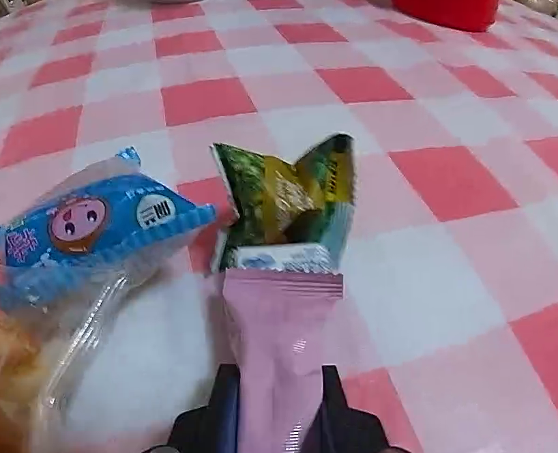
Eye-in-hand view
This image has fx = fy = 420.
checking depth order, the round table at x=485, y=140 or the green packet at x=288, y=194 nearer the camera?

the green packet

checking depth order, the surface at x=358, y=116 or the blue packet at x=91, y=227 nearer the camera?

the blue packet at x=91, y=227

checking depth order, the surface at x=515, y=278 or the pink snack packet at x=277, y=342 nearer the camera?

the pink snack packet at x=277, y=342

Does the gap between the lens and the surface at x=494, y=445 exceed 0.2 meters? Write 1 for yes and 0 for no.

0

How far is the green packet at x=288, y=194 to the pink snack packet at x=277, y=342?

5.2 centimeters

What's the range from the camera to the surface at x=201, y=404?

12.0 centimeters

